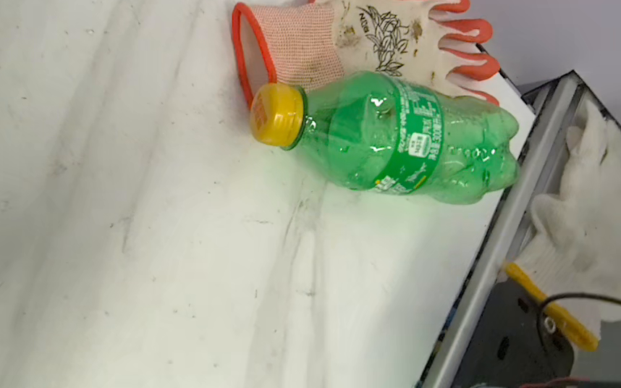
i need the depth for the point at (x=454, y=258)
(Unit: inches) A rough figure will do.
14 inches.
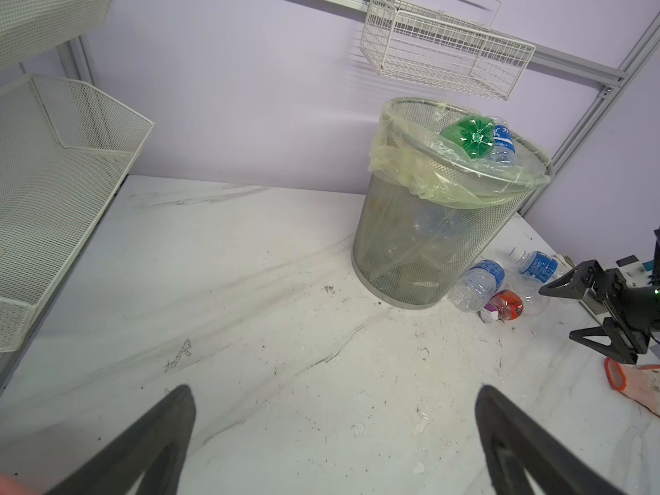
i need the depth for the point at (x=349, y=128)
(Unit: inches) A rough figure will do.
27 inches.
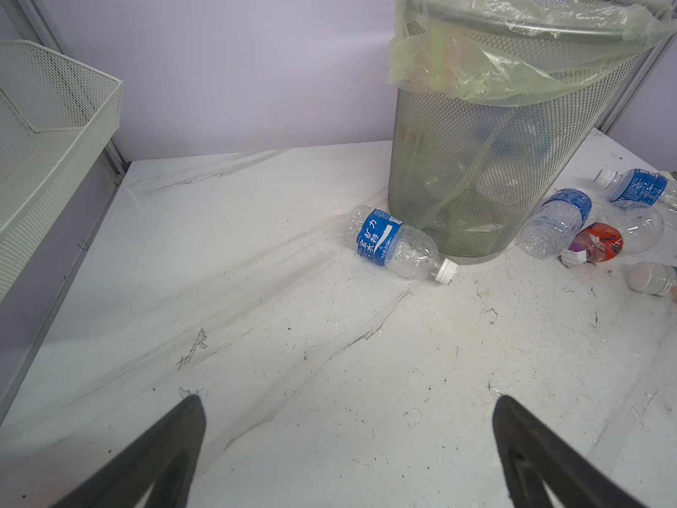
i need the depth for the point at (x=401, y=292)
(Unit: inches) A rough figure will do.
16 inches.
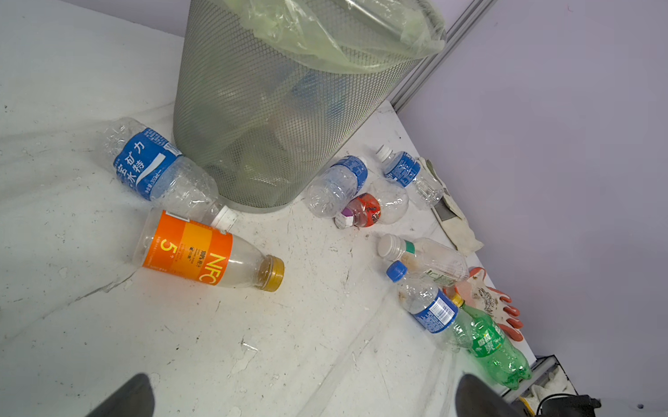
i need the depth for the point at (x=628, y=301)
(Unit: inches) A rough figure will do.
24 inches.
